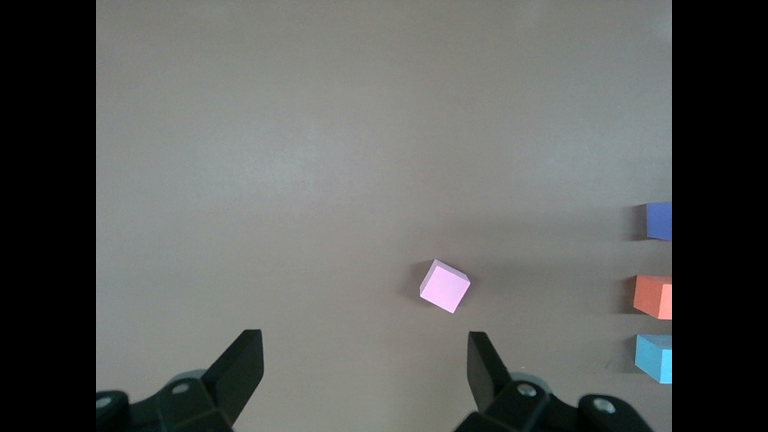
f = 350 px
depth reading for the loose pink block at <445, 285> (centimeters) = 57.9
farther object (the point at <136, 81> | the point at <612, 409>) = point at <136, 81>
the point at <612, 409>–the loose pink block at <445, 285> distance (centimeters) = 49.0
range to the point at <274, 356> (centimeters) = 66.5
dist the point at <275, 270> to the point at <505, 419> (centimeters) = 60.9
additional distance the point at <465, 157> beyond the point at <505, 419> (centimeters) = 52.7
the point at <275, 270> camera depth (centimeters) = 65.0
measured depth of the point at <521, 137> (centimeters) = 61.3
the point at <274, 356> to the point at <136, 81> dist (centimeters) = 57.1
